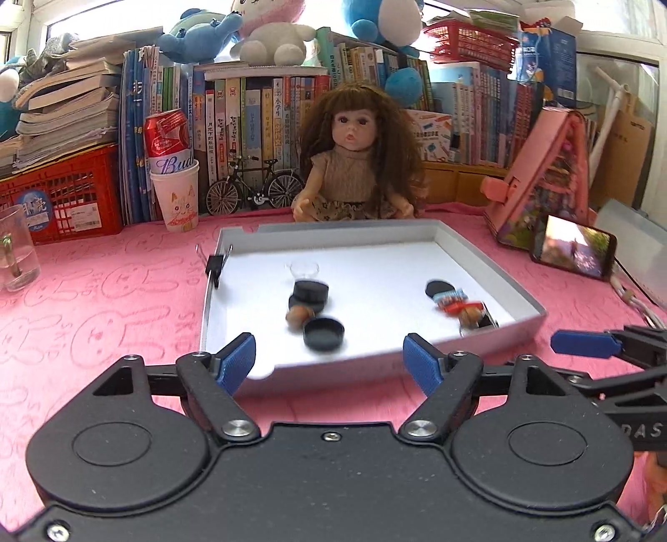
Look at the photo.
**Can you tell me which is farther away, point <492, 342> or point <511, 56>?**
Point <511, 56>

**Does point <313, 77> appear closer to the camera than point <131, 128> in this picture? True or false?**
False

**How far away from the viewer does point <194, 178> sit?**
About 41.8 cm

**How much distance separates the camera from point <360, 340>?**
About 26.1 cm

